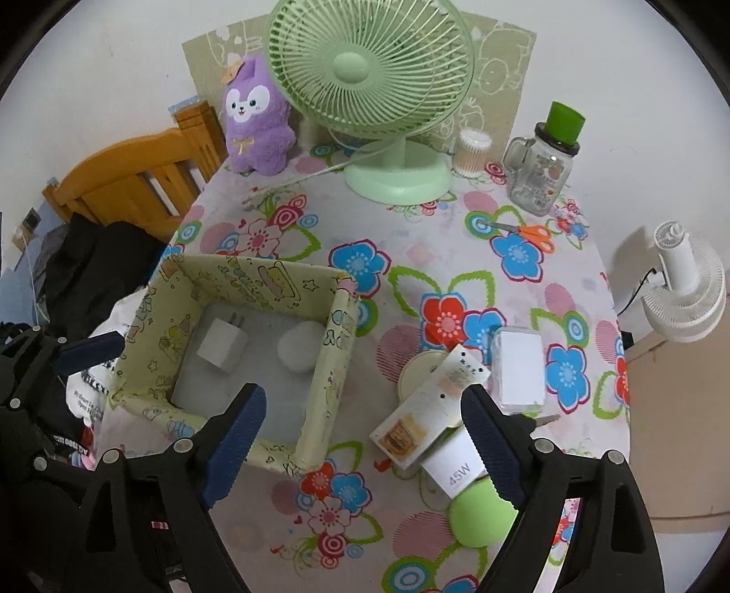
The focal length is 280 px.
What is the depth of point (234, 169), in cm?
43.7
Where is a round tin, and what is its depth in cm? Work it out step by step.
Position in the image: (417, 371)
Edges: (397, 391), (435, 350)
Apparent size = sqrt((435 - 397)^2 + (391 - 350)^2) = 56 px
Actual size ≈ 5.6 cm
Depth = focal length * actual size / apparent size = 280 * 5.6 / 56 = 28.0 cm
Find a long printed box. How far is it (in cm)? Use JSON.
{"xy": [429, 406], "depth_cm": 23.1}
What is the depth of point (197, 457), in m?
0.064
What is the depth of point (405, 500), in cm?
21.9
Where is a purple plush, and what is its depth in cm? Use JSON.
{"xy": [258, 118], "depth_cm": 34.5}
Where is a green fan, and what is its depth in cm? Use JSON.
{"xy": [369, 73], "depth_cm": 18.5}
